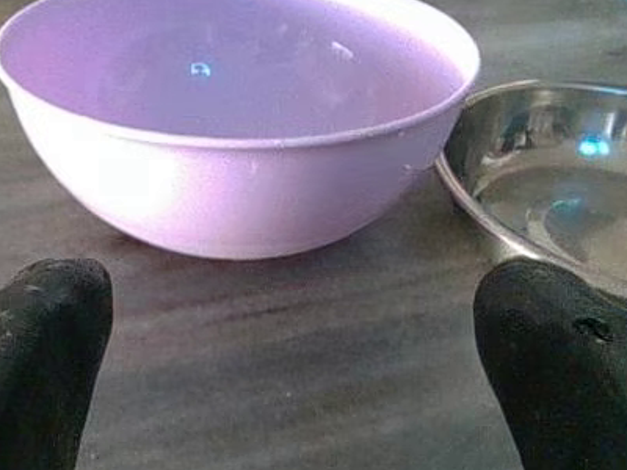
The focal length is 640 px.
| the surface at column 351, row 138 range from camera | 13.8 centimetres |
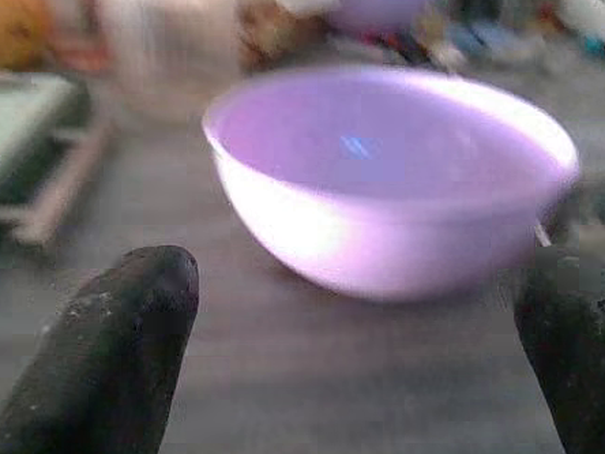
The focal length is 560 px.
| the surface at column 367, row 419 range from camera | 17.3 centimetres |
